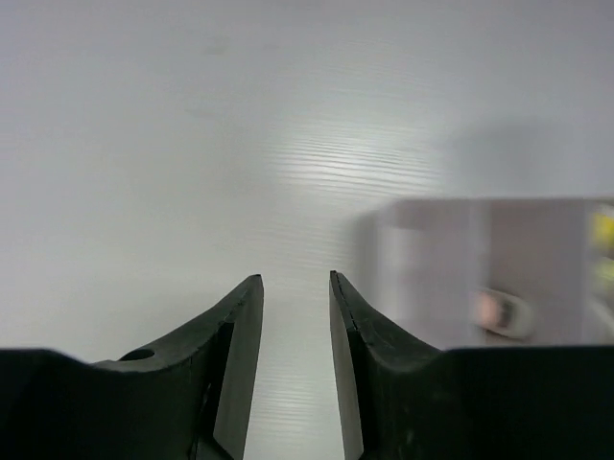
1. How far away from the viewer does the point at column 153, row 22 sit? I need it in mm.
approx. 299 millimetres
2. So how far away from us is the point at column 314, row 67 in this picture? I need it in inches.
approx. 11.9 inches
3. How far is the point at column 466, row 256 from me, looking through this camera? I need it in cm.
approx. 29.4 centimetres
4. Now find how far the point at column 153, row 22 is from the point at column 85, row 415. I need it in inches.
approx. 13.2 inches
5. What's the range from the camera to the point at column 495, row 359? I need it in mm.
approx. 33 millimetres
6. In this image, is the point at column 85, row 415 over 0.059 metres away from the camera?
no
